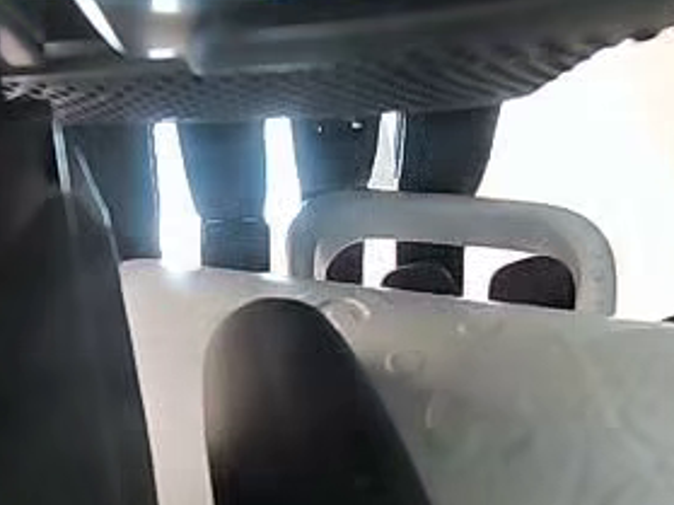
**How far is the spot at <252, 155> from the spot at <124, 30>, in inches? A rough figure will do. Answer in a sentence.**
It comes to 3 inches.

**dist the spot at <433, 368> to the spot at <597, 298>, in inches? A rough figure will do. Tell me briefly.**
Approximately 2 inches.

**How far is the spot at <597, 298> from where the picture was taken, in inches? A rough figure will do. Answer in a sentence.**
It's roughly 5 inches from the lens.

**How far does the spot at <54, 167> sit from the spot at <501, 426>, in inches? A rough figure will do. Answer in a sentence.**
It's about 2 inches.

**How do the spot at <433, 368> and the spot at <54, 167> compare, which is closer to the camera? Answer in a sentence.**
The spot at <54, 167> sits closer.

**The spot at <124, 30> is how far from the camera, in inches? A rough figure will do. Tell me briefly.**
Depth: 2 inches.

